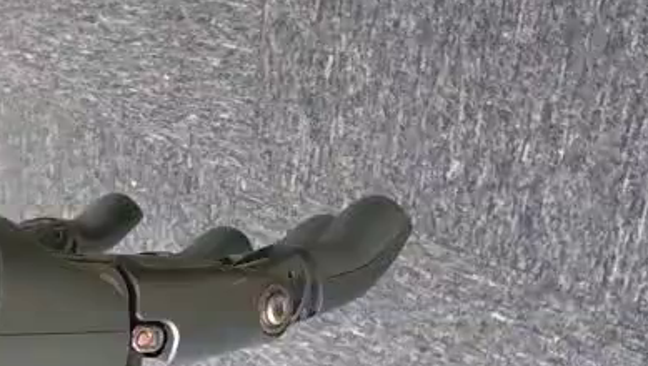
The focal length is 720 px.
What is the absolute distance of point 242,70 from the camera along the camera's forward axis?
70.5cm

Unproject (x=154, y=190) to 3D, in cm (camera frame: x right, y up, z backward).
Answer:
(-19.5, -0.9, -81.0)

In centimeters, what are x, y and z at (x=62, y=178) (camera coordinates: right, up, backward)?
(-33.6, 0.5, -89.0)

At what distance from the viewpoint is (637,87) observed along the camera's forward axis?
1.756 feet

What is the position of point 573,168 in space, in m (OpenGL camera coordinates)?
(0.182, 0.011, -0.571)

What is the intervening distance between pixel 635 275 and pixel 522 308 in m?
0.09

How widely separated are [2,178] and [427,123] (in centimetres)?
63.8

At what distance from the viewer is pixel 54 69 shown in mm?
851

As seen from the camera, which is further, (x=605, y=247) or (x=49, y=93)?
(x=49, y=93)

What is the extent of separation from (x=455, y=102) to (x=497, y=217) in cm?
9.9

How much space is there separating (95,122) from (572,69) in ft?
1.74

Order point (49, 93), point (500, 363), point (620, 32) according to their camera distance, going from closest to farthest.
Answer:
point (620, 32) < point (500, 363) < point (49, 93)

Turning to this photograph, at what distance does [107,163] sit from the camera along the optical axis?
0.84 meters

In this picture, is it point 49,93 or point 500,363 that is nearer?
point 500,363

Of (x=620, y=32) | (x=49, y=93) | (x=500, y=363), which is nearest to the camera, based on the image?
(x=620, y=32)

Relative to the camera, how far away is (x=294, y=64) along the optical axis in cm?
67.3

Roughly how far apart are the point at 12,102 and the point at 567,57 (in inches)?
27.11

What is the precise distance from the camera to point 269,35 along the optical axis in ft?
2.22

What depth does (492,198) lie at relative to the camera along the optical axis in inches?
23.98

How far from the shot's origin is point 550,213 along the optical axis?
23.14 inches

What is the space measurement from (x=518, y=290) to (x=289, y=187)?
227mm

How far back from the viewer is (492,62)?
0.58m

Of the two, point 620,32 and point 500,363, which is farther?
point 500,363
